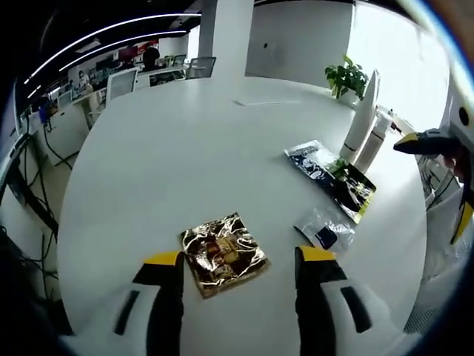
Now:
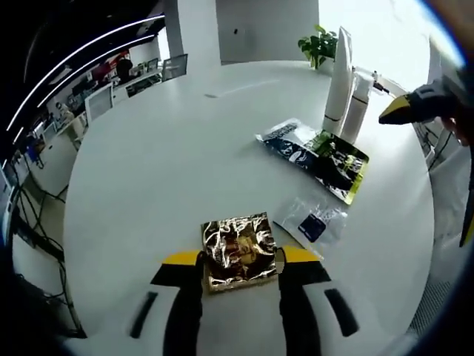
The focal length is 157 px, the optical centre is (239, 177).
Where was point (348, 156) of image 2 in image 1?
[359, 183]
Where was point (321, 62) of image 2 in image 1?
[343, 93]
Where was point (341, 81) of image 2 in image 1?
[364, 117]
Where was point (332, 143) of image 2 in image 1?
[346, 169]
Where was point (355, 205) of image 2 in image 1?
[361, 225]
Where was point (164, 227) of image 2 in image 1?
[187, 215]
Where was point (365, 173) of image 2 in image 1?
[371, 200]
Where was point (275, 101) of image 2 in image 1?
[299, 122]
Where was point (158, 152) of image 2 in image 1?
[185, 143]
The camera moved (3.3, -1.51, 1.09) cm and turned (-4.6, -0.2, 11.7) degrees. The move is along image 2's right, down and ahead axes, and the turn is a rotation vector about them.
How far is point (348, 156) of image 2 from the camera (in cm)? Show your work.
Match in image 1: (359, 183)
Lens distortion: too large to triangulate
Depth by eye ≈ 18.7 cm
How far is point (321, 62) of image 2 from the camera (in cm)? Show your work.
Match in image 1: (343, 93)
Lens distortion: too large to triangulate
Depth by eye ≈ 67.7 cm
